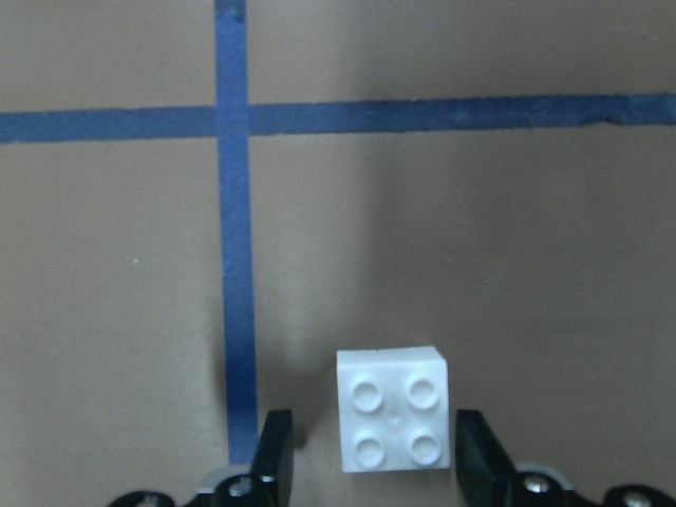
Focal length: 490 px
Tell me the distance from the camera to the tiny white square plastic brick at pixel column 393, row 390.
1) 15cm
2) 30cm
1

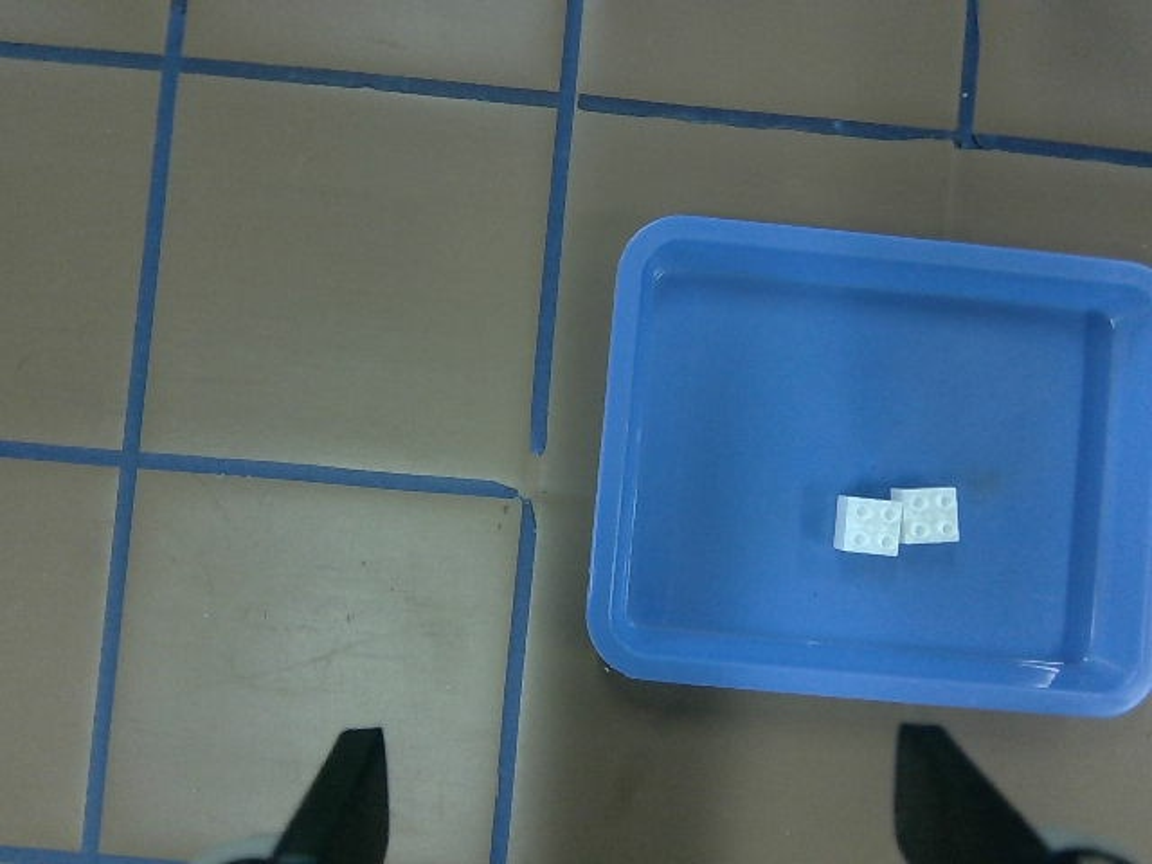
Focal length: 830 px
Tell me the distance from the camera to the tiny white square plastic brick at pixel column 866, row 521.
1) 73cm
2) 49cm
2

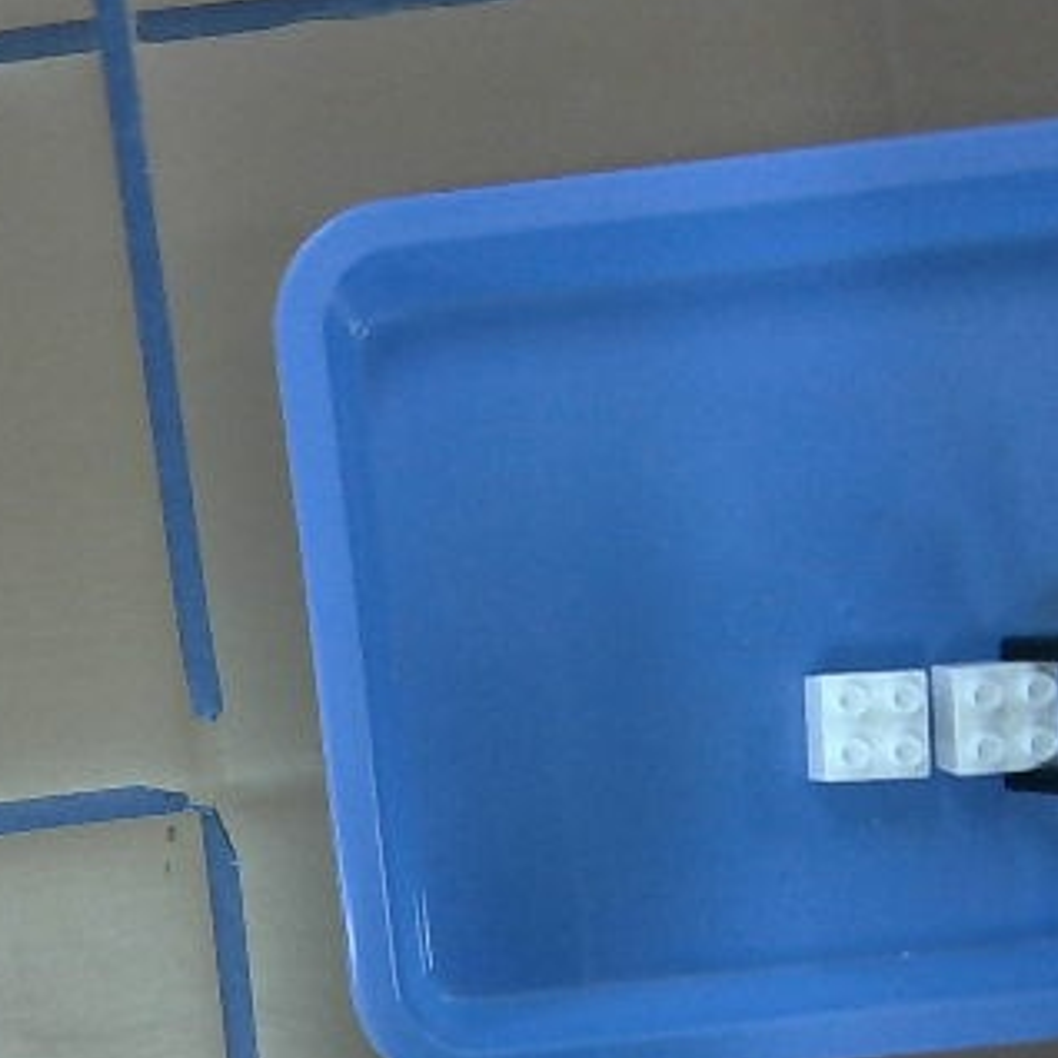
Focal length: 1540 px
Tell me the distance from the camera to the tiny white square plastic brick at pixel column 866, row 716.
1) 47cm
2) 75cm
1

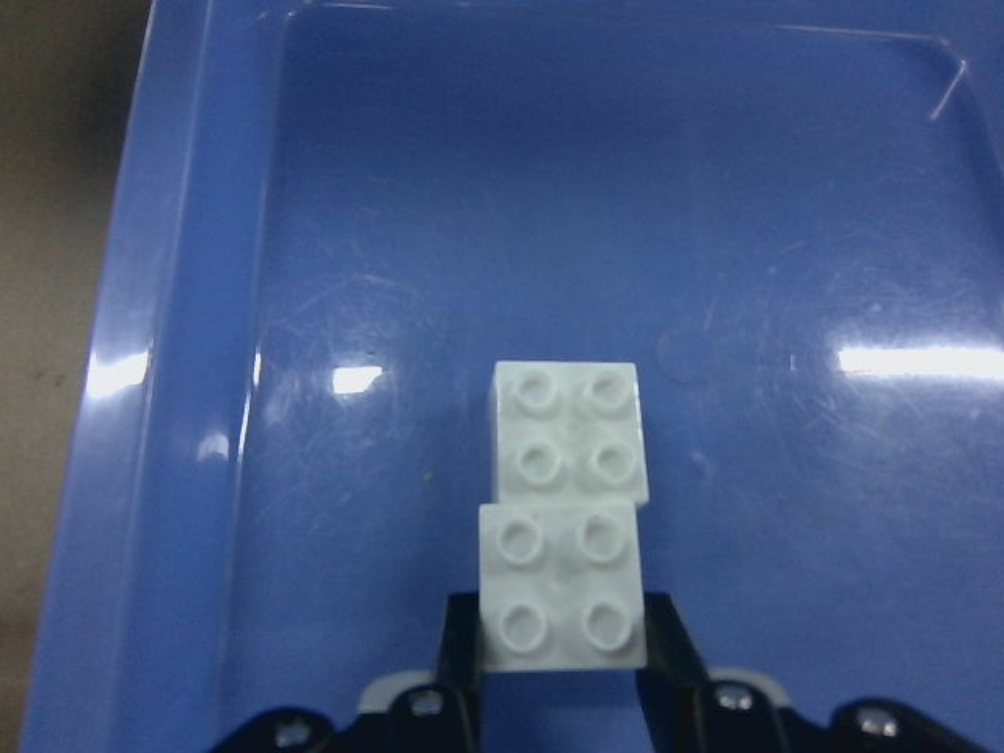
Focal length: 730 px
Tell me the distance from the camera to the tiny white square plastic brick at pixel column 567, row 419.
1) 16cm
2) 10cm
1

